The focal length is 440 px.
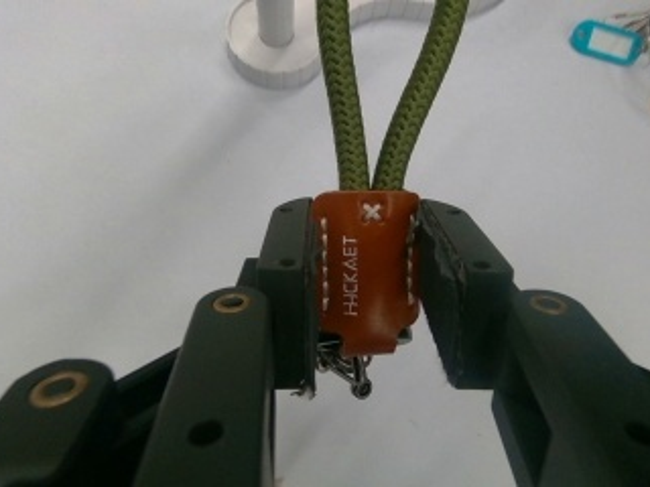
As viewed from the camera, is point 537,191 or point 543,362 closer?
point 543,362

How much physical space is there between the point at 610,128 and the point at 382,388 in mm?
219

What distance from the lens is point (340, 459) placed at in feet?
0.70

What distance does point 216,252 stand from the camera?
235 mm

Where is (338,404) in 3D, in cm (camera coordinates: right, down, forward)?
(0.7, 8.1, 22.1)

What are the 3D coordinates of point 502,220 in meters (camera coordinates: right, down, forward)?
(0.103, -0.014, 0.253)

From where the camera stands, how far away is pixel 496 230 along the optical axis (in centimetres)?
25.1

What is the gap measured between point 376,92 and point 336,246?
0.20 metres

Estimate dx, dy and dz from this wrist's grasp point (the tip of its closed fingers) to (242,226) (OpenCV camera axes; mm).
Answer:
(-53, -5, 132)

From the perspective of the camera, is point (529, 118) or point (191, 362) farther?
point (529, 118)

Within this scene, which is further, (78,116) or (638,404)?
(78,116)

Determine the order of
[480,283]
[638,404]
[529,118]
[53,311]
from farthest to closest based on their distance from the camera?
[529,118] → [53,311] → [480,283] → [638,404]

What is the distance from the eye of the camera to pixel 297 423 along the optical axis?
0.713 feet

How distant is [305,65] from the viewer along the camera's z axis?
25.4 centimetres

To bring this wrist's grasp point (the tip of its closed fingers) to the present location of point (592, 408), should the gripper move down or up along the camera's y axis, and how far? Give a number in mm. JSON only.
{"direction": "down", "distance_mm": 25}

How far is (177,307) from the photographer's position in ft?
0.74

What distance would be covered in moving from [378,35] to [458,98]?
6.4 centimetres

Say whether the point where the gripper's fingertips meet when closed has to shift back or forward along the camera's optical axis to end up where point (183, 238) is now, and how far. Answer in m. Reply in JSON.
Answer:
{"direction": "forward", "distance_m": 0.128}

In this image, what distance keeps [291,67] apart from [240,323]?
0.21 meters

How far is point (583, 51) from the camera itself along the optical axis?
0.934ft

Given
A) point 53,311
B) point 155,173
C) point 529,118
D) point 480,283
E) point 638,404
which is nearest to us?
point 638,404

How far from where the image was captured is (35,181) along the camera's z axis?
237mm

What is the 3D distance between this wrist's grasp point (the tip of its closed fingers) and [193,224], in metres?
0.15

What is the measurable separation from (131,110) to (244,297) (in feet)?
0.71

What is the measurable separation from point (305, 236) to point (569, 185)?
234mm

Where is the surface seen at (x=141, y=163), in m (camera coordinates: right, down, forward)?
(-0.100, -0.044, 0.244)

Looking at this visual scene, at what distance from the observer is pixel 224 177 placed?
0.806 feet
